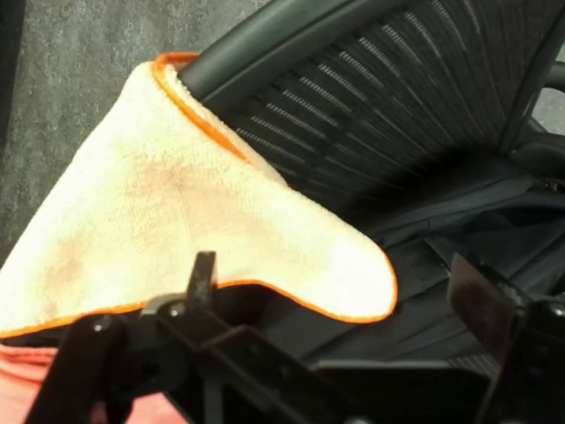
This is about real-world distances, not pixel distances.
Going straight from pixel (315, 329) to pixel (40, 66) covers 146.5 cm.
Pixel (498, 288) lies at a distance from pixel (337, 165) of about 14.9 cm.
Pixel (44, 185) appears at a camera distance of 148.6 cm.
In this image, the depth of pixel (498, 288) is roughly 13.3 cm.
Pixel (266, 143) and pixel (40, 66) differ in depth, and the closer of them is pixel (266, 143).
